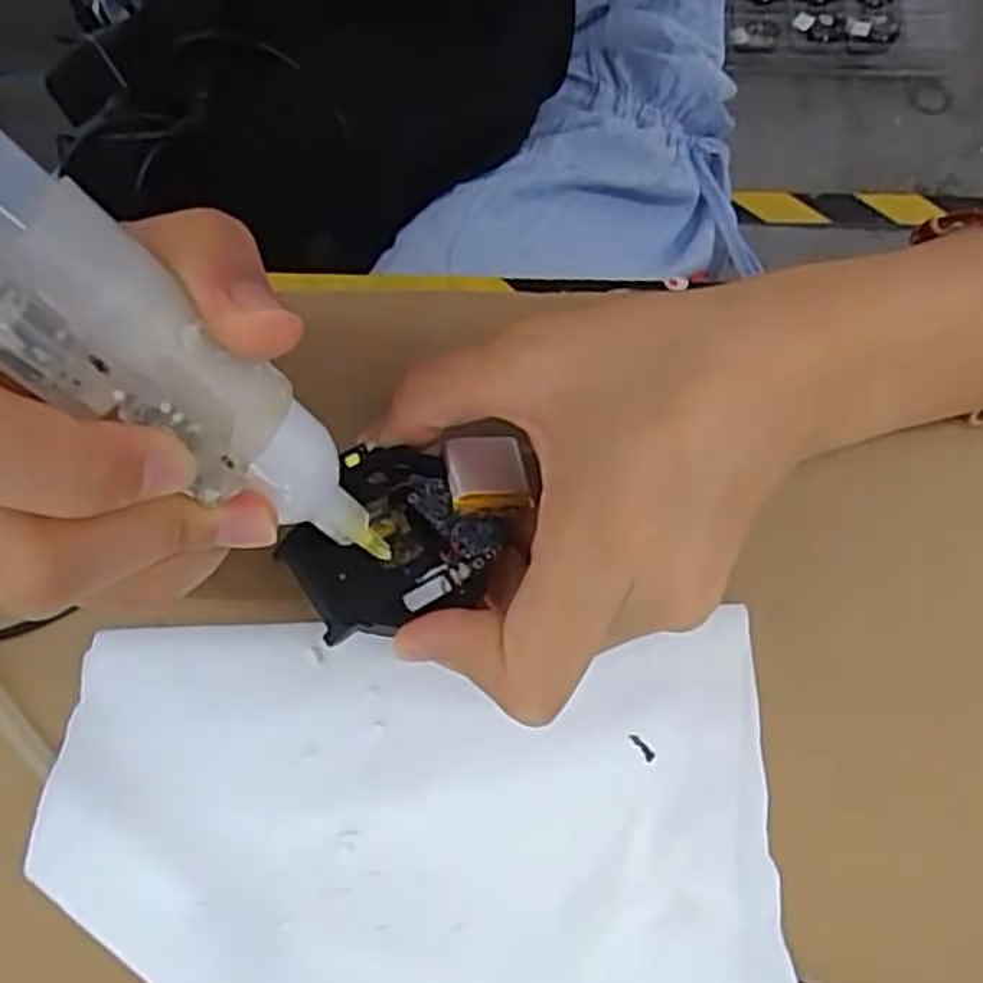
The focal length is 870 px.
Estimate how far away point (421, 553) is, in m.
0.210
